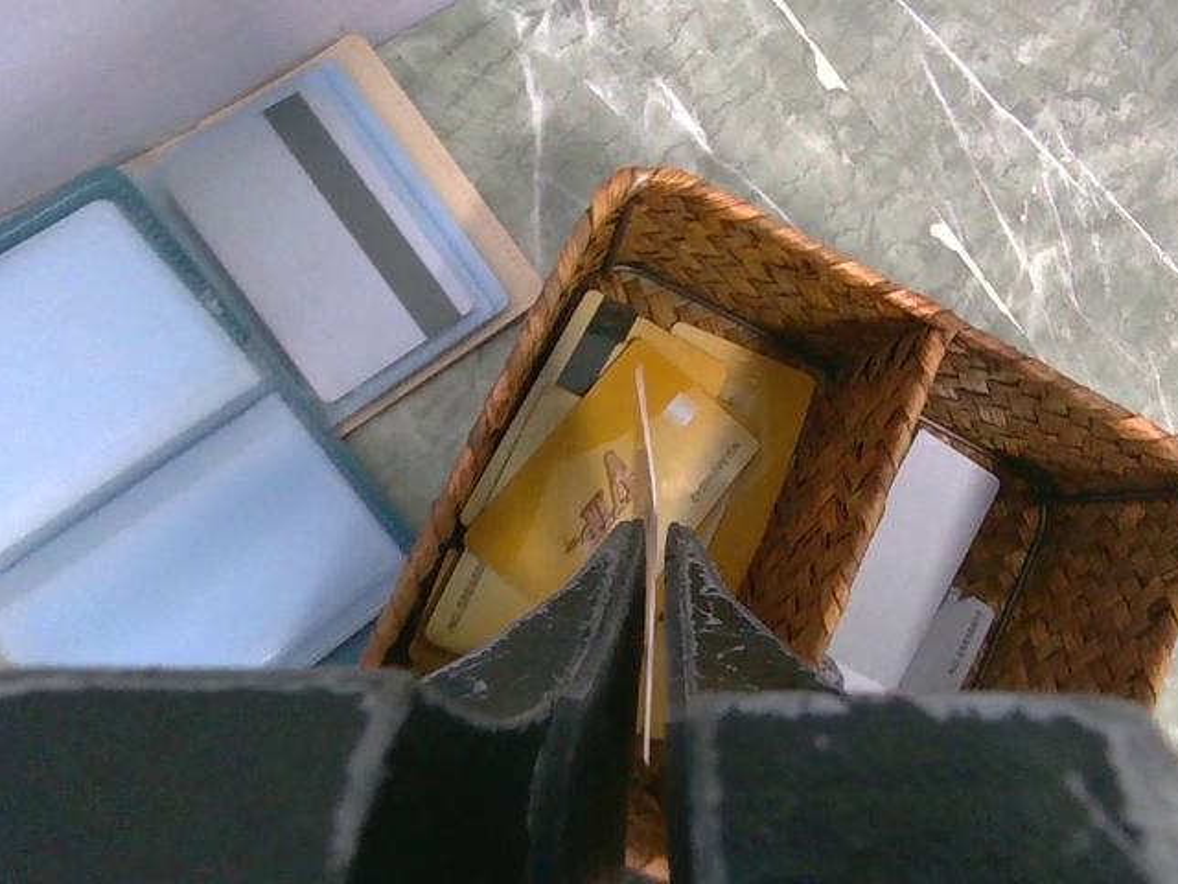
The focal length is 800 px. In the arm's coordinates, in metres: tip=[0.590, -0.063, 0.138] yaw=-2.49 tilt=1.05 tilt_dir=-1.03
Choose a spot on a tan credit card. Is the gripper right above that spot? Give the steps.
Tan credit card: pixel (562, 501)
Spot straight below the gripper: (604, 549)
Offset right in the image ~ -0.014 m
Offset up in the image ~ 0.015 m
Image right, in the arm's axes = (cos(yaw), sin(yaw)) = (cos(-2.49), sin(-2.49)) = (-0.795, -0.606)
Image up, in the arm's axes = (-sin(yaw), cos(yaw)) = (0.606, -0.795)
Move = offset right * image right + offset up * image up = -0.014 * (-0.795, -0.606) + 0.015 * (0.606, -0.795) = (0.020, -0.003) m
Target = tip + move = (0.590, -0.063) + (0.020, -0.003) = (0.610, -0.066) m
Length of the move = sqrt(0.020**2 + (-0.003)**2) = 0.02022 m
Lined up (within 0.02 m)? 0.02022 >= 0.02, so no
